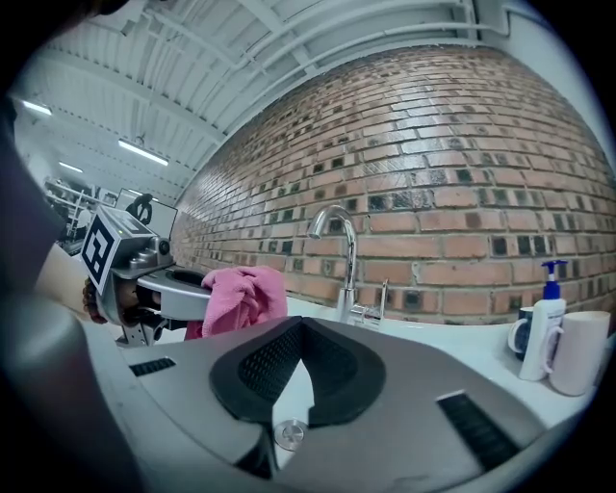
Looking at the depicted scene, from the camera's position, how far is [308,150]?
57.2cm

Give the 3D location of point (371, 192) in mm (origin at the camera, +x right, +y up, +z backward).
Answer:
(191, 152, -382)

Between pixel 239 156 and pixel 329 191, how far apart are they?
1.03 m

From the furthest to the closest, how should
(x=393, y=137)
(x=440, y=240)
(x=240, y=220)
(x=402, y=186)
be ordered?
(x=240, y=220) > (x=393, y=137) > (x=402, y=186) > (x=440, y=240)

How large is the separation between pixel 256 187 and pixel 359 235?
24.14 inches

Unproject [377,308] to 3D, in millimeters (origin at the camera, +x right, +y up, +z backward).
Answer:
(136, -118, -241)

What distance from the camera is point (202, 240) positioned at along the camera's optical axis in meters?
1.06

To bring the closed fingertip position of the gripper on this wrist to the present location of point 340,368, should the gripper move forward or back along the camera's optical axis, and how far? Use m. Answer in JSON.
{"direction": "back", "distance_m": 0.038}

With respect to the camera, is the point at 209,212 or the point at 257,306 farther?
the point at 209,212

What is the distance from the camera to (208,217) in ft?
3.59

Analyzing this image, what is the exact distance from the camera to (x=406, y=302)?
277 millimetres

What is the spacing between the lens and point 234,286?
0.13 m

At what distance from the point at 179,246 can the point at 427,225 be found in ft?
8.00

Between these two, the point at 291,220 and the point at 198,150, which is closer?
the point at 291,220

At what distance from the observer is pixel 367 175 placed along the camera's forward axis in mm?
398

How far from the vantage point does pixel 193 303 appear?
11.1 centimetres

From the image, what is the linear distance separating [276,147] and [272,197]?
36.0 centimetres

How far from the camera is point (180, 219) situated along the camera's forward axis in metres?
2.10

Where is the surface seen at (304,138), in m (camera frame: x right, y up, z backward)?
(0.001, 0.520, -0.613)

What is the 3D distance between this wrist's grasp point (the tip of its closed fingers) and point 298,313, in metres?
0.32

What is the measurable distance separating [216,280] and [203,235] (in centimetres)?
121.0

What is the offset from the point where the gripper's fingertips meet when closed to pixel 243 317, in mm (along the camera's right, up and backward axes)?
(-56, -21, -27)

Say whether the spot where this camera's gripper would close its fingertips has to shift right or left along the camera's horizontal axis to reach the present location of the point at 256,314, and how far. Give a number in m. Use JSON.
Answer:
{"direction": "left", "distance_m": 0.046}

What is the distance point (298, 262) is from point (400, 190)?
36.9 centimetres

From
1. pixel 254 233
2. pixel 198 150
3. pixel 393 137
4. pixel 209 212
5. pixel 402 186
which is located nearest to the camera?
pixel 402 186

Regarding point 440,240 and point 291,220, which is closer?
point 440,240

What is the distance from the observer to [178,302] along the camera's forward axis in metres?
0.10
